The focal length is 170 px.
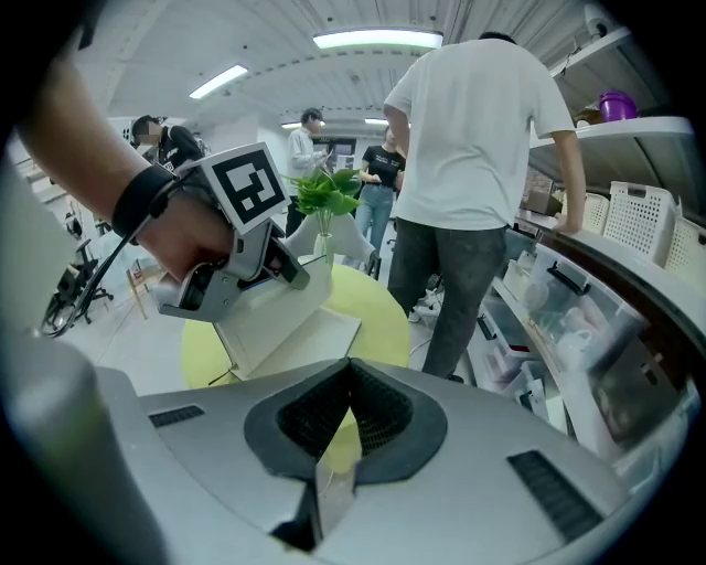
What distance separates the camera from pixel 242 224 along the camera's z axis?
11.3 centimetres

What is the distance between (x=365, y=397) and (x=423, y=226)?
58.0 cm

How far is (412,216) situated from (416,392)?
0.552 meters

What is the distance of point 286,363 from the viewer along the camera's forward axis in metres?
0.247

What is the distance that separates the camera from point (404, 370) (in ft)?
0.286

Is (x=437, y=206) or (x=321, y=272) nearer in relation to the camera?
(x=321, y=272)

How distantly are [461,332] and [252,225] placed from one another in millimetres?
709

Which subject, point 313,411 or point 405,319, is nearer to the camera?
point 313,411

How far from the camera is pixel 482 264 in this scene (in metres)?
0.442

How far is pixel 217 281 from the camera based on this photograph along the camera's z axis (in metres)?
0.124

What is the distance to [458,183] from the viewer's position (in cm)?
39.3

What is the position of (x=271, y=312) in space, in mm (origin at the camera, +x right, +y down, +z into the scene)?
(-113, 46, 212)

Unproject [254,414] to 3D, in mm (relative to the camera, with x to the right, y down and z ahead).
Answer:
(-37, 50, 45)

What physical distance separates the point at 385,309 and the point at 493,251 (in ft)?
1.261

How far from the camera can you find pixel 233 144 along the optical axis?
9.755 ft

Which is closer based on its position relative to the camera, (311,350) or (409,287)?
(311,350)

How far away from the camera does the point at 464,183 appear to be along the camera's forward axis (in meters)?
0.383
